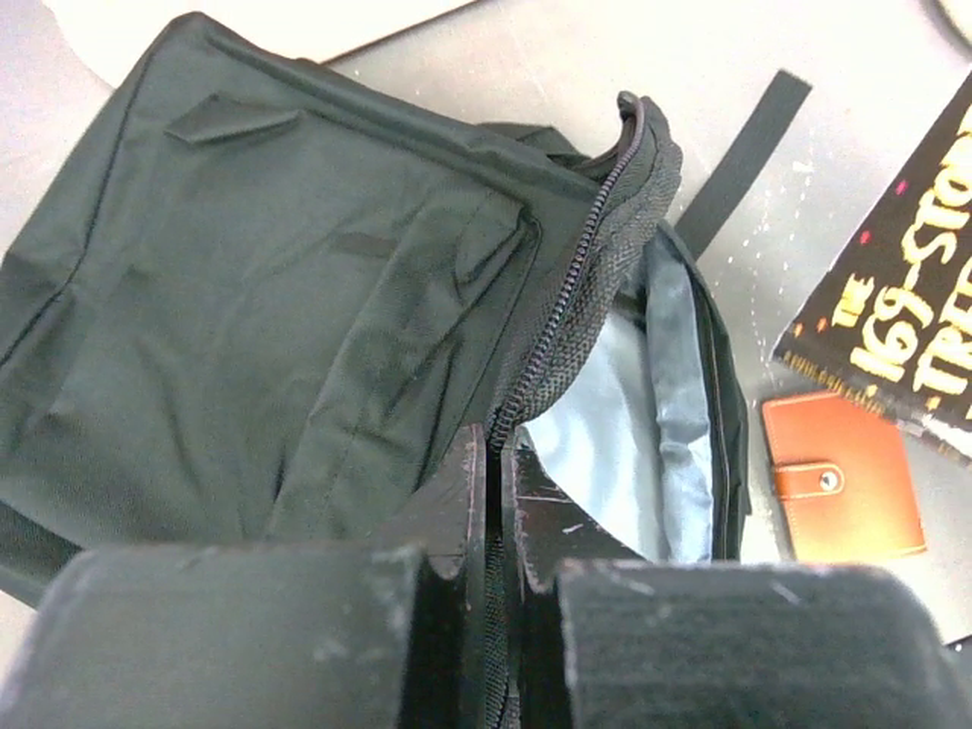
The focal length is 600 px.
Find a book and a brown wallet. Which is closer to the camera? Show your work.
Book: at (883, 330), depth ≈ 21.6 cm
Brown wallet: at (845, 492), depth ≈ 35.7 cm
Depths: 21.6 < 35.7
Answer: book
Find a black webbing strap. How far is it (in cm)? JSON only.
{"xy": [723, 190], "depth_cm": 39.9}
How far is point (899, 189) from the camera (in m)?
0.22
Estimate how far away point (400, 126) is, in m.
0.32
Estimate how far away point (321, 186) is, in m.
0.31
